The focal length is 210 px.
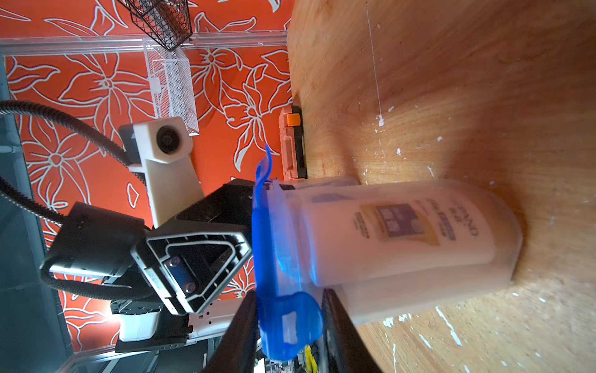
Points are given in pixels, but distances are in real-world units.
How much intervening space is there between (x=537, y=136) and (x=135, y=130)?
0.26m

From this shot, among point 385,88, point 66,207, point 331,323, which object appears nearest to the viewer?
point 331,323

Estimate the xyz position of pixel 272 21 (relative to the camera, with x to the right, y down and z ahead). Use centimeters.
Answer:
(-6.5, -50.4, 70.5)

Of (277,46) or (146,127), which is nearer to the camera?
(146,127)

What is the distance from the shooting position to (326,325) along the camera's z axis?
3.57 inches

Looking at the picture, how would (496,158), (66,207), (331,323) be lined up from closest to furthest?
(331,323)
(496,158)
(66,207)

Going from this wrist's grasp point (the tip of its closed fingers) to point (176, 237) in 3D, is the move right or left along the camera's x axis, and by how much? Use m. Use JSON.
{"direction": "left", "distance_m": 0.088}

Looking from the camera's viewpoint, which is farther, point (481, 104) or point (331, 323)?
point (481, 104)

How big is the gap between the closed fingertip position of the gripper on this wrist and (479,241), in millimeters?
105

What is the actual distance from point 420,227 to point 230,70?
0.84 m

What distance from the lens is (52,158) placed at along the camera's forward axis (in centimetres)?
71.6

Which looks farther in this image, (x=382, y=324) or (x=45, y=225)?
(x=45, y=225)

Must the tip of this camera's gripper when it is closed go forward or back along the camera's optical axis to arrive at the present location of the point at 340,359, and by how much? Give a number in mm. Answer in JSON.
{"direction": "back", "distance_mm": 31}

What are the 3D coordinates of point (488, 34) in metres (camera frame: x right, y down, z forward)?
(0.116, -0.080, 0.122)

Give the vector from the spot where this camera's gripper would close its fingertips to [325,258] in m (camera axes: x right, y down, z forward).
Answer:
(0.015, -0.018, 0.001)

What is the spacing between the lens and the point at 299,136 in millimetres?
652

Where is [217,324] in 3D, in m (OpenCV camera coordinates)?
(-0.165, 0.297, 0.466)

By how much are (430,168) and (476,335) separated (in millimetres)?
117

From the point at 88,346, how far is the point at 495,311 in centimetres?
124.2

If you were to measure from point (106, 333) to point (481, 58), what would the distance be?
1.24 meters

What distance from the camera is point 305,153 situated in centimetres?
66.0

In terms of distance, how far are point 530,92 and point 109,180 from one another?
101.2cm

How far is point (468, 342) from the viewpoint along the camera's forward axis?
0.16 m

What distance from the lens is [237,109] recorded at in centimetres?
79.6

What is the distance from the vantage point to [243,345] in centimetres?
6.6

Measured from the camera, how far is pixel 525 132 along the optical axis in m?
0.11

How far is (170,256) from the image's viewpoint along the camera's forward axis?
0.531ft
